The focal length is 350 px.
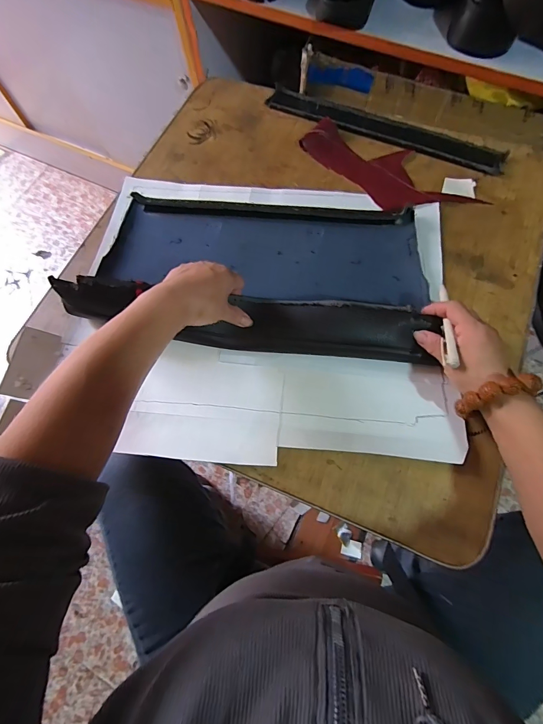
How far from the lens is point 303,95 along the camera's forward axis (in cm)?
58.4

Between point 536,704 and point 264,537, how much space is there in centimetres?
57.8

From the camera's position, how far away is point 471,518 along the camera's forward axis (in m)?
0.356

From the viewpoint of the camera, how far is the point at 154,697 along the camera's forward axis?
0.186 metres

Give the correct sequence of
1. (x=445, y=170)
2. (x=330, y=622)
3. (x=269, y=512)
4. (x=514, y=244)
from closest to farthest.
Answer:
(x=330, y=622) → (x=514, y=244) → (x=445, y=170) → (x=269, y=512)

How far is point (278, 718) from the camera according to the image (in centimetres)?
17.2

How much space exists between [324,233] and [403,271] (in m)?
0.118

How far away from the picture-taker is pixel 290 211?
1.634 ft

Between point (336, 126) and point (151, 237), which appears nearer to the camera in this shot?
point (151, 237)

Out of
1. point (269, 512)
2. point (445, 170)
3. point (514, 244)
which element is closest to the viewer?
point (514, 244)

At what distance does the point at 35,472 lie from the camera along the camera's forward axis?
8.07 inches

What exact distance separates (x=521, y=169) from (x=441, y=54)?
20.1 cm

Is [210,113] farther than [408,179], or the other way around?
[210,113]

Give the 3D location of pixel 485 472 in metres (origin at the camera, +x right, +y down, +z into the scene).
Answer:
(0.225, 0.116, 0.369)

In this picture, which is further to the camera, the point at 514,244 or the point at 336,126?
the point at 336,126

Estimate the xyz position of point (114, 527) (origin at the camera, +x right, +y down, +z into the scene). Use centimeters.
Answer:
(-19.5, 20.5, 43.6)

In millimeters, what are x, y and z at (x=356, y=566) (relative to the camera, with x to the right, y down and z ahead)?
(198, 474, 817)

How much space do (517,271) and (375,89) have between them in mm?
365

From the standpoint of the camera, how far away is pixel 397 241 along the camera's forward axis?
473 millimetres

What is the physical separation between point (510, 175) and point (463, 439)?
0.409m

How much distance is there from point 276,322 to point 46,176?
1.332 metres

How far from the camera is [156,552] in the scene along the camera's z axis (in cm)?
44.5

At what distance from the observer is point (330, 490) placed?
1.220 ft
